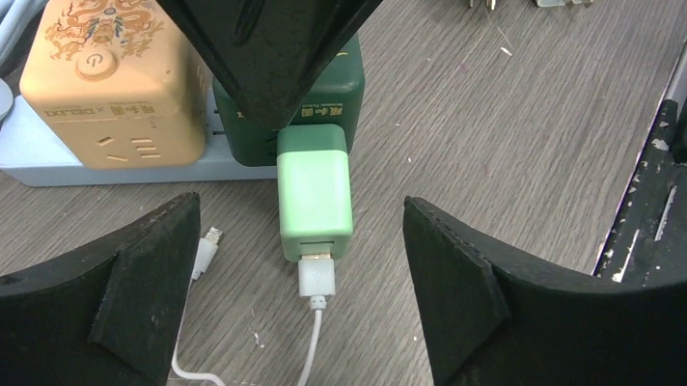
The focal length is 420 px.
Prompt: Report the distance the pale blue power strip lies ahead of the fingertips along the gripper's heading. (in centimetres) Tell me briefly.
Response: Still 4.3 cm.

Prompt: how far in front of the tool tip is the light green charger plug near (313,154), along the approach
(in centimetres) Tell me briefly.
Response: It's 1.7 cm.

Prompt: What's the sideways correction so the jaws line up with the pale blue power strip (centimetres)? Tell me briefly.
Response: About 12.7 cm to the left, I think.

